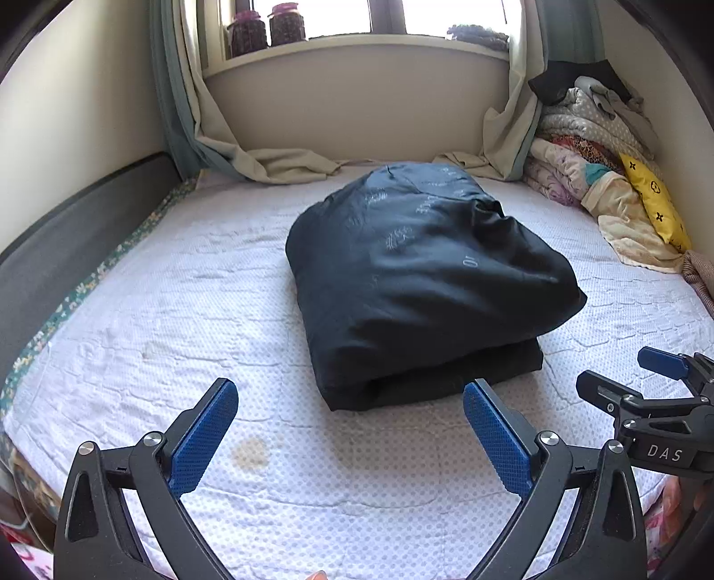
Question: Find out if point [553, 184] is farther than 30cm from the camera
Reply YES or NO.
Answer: YES

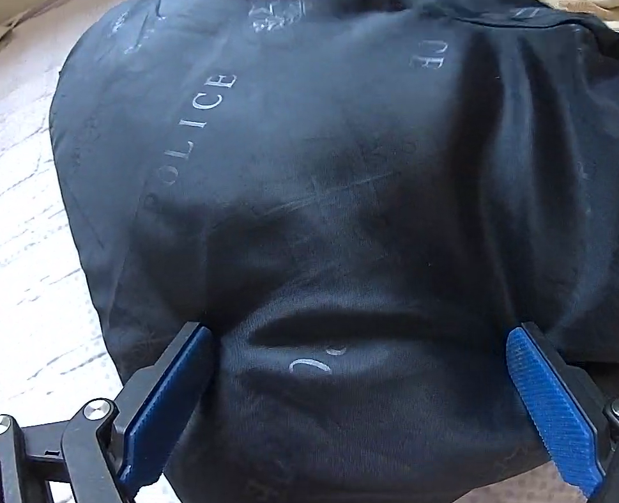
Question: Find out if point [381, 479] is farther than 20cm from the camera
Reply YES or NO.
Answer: NO

